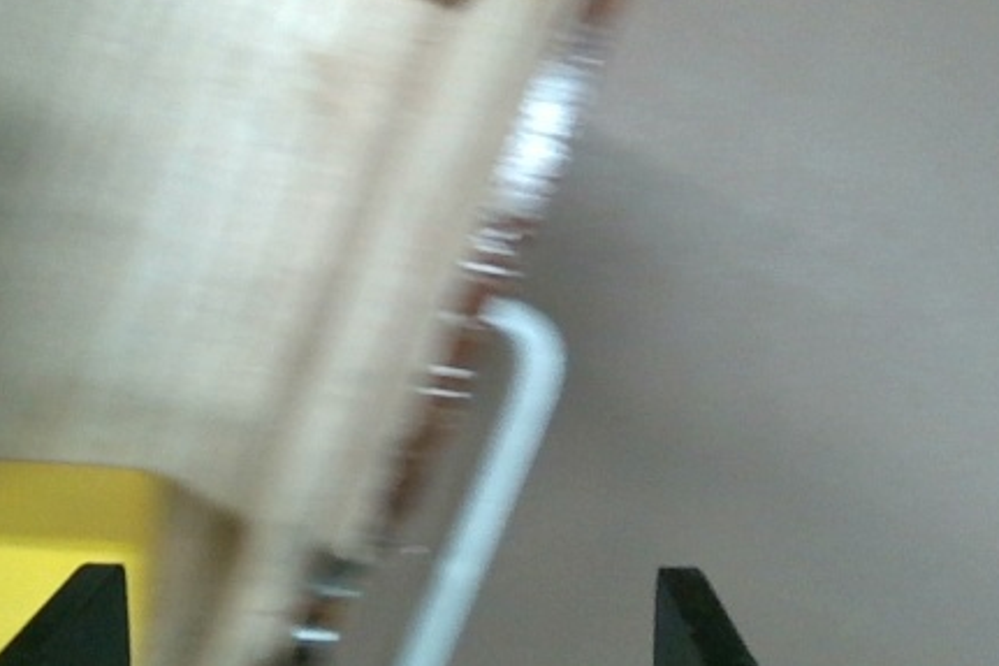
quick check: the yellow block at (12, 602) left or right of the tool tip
Left.

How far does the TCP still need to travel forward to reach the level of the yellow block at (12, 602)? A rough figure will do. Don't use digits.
Six centimetres.

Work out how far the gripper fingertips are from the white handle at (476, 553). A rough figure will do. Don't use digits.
Twenty-two centimetres.

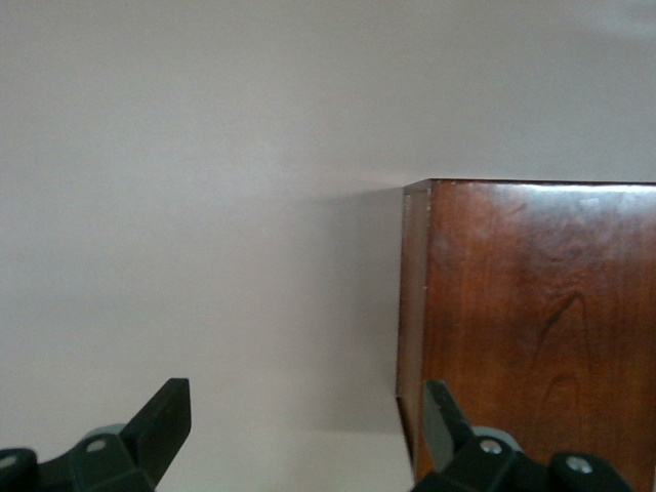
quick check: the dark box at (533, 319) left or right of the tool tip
Right.

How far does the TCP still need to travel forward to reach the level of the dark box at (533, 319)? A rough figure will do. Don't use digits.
Twenty-four centimetres.

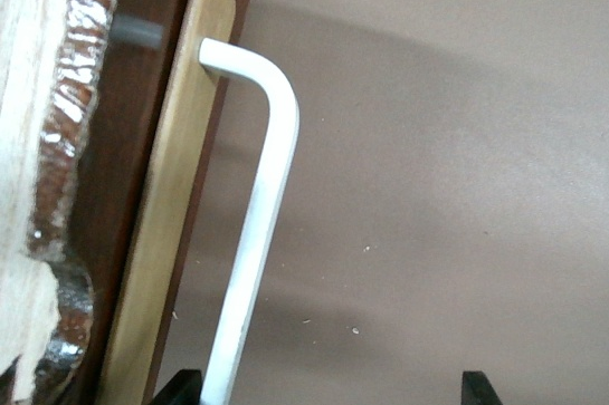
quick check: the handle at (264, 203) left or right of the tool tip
Left.

